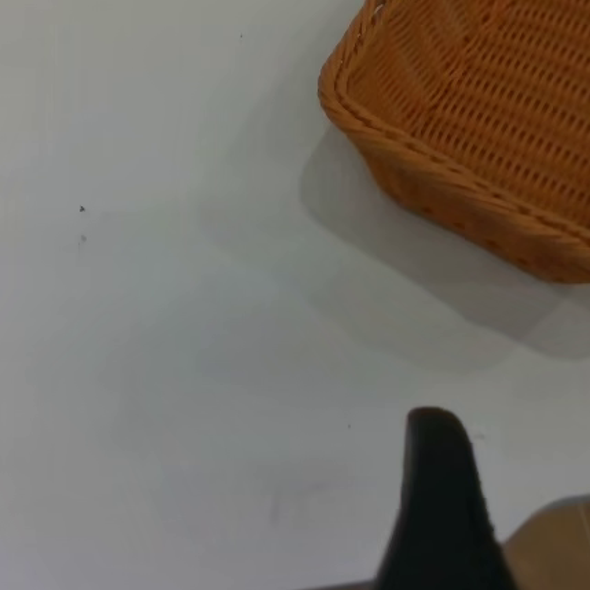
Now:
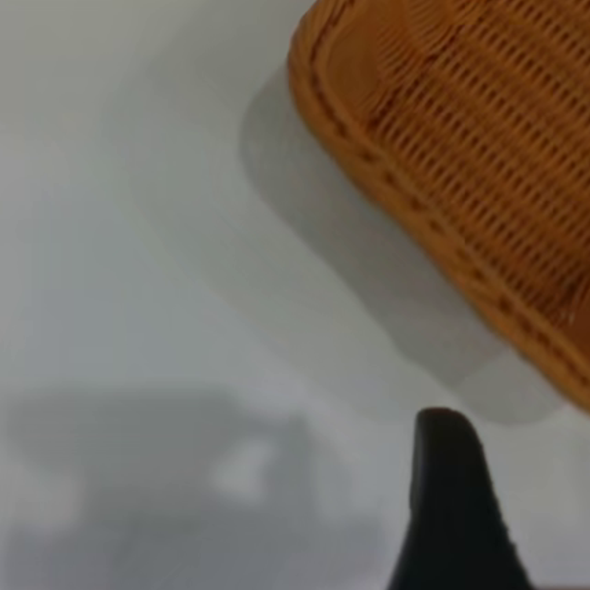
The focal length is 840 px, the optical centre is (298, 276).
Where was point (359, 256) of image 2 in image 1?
[415, 255]
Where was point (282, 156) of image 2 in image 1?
[336, 198]
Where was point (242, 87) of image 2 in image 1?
[295, 159]
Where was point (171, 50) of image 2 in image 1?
[236, 146]
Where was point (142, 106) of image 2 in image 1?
[223, 187]
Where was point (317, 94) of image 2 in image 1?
[344, 106]
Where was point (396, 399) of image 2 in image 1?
[476, 356]
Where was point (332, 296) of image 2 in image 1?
[401, 289]
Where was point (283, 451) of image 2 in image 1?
[391, 413]
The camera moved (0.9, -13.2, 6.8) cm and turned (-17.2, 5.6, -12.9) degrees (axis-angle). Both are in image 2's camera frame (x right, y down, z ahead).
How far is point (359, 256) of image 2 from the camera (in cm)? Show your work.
In image 1: (415, 255)
Lens distortion: small
Without the rotation = (415, 255) rotated by (17.2, -5.6, 12.9) degrees = (367, 15)
Parallax in y = 15 - 256 = -241 px
Pixels from centre = 15 - 276 = -261 px
Depth = (focal length * move down - pixels from centre * move ahead) / parallax = (840 * (-13.2) - (-261) * 6.8) / (-241) = (-11088 - (-1774.8)) / (-241) = -9313.2 / (-241) = 38.6 cm
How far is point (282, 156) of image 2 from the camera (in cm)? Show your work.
In image 1: (336, 198)
Lens distortion: small
Without the rotation = (336, 198) rotated by (17.2, -5.6, 12.9) degrees = (301, -68)
Parallax in y = -68 - 156 = -224 px
Pixels from centre = -68 - 276 = -344 px
Depth = (focal length * move down - pixels from centre * move ahead) / parallax = (840 * (-13.2) - (-344) * 6.8) / (-224) = (-11088 - (-2339.2)) / (-224) = -8748.8 / (-224) = 39.1 cm
